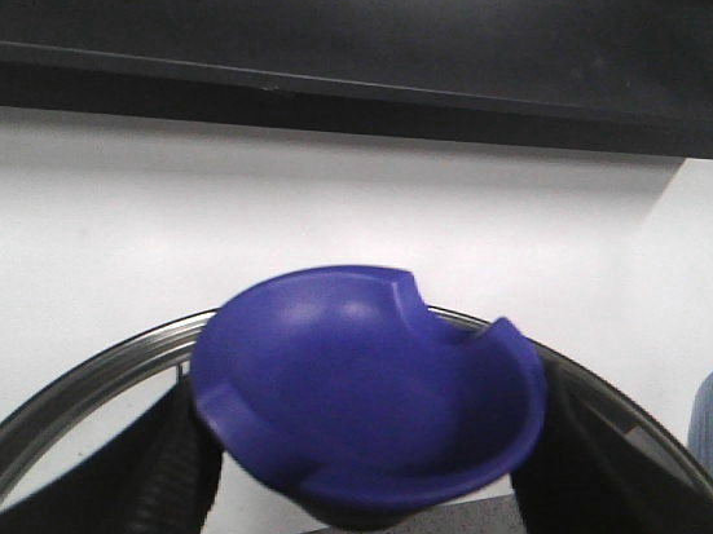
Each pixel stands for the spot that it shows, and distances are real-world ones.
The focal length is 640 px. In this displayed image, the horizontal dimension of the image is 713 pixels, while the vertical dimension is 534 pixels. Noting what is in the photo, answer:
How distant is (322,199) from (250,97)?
0.109 m

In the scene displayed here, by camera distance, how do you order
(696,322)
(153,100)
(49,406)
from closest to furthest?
1. (49,406)
2. (153,100)
3. (696,322)

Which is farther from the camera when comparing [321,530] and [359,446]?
[321,530]

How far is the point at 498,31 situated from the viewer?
27.9 cm

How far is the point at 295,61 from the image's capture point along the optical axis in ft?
0.792

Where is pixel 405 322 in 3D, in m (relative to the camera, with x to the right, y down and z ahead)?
(0.010, 0.011, 0.130)

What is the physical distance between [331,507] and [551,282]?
0.360 m

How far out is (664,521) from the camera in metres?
0.078

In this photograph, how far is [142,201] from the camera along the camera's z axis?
0.301m

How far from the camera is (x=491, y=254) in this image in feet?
1.303

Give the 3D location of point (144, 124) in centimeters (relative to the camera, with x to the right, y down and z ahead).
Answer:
(-9.5, -6.4, 28.7)

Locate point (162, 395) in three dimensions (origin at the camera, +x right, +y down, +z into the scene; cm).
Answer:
(-2.9, 1.9, 9.9)

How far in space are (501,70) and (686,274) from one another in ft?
0.933

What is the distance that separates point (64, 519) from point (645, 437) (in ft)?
0.239

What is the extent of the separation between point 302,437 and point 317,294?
0.101ft

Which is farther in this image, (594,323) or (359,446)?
(594,323)

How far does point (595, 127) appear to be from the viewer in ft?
0.982

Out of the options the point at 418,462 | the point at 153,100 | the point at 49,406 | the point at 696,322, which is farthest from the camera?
the point at 696,322

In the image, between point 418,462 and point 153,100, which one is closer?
point 418,462

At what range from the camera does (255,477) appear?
97mm

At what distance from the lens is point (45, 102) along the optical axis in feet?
0.697

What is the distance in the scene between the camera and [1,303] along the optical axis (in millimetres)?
296

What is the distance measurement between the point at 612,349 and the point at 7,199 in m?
0.410
